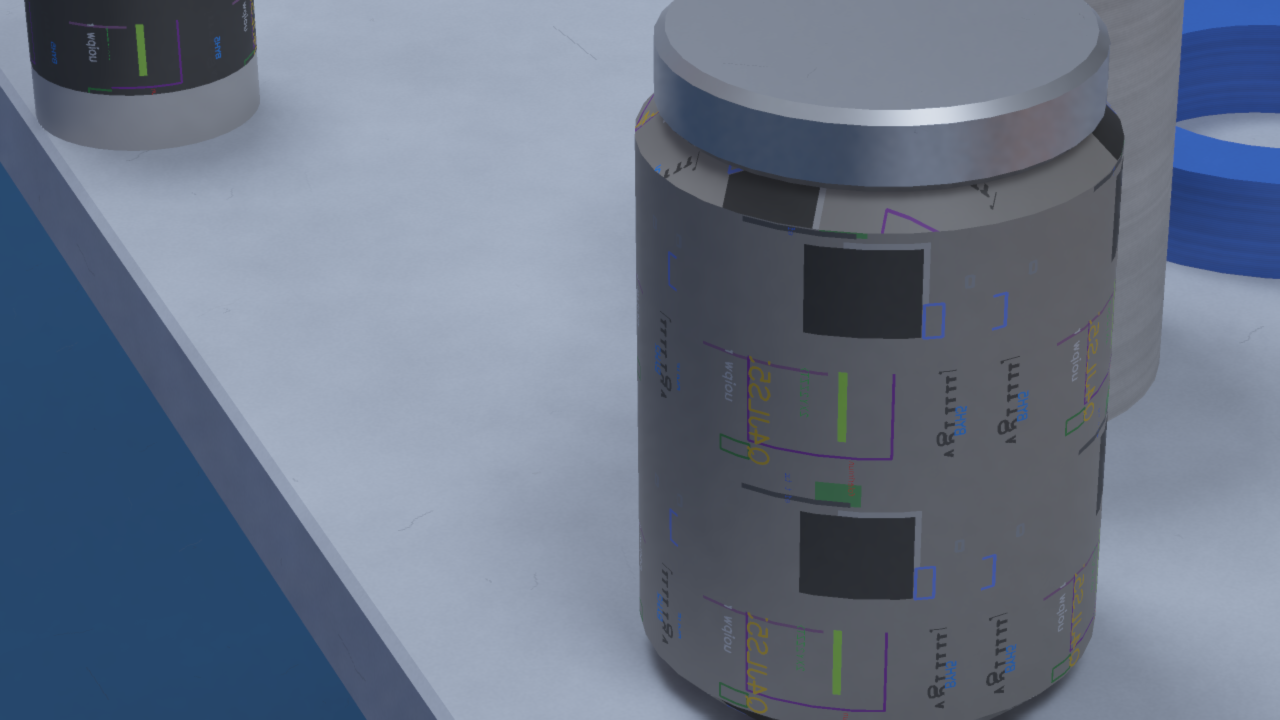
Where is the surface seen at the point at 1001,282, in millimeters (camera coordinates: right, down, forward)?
(61, -13, 582)

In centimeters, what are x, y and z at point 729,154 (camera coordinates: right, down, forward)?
(1.5, -3.5, 58.1)

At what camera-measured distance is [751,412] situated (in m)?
0.596

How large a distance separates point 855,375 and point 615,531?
0.120 meters

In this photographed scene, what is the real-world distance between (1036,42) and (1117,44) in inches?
3.96

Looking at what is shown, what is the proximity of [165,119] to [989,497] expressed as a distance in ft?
1.067

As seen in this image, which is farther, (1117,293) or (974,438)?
(1117,293)

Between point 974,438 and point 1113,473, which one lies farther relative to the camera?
point 1113,473

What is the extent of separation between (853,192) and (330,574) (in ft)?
0.543

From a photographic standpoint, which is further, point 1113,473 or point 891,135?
point 1113,473

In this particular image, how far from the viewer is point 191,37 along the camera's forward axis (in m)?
0.852

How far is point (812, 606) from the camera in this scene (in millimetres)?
609

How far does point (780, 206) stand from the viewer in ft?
1.895

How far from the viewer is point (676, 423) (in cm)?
61.2

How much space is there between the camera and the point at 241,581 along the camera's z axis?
2.446 meters

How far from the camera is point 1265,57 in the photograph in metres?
0.869

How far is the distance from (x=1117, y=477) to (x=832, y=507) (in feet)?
0.428

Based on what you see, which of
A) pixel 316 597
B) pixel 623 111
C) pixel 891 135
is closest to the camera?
pixel 891 135

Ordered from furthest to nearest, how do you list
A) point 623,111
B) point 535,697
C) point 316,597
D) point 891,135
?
point 623,111 → point 316,597 → point 535,697 → point 891,135

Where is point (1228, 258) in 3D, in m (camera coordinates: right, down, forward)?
(0.135, -0.023, 0.793)

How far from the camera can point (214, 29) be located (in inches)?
33.70

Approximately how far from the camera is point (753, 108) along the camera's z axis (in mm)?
574

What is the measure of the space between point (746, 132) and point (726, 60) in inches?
0.67
